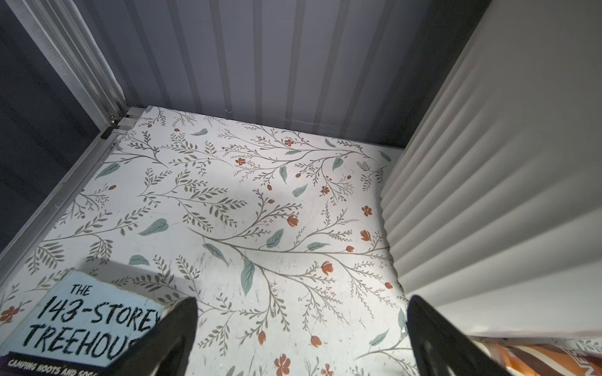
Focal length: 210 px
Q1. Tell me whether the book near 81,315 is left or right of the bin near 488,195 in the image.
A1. left

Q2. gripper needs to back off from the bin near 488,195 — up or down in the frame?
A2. down

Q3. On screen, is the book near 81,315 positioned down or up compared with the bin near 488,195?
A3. down

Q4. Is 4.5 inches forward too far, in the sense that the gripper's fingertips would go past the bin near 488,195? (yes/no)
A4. yes

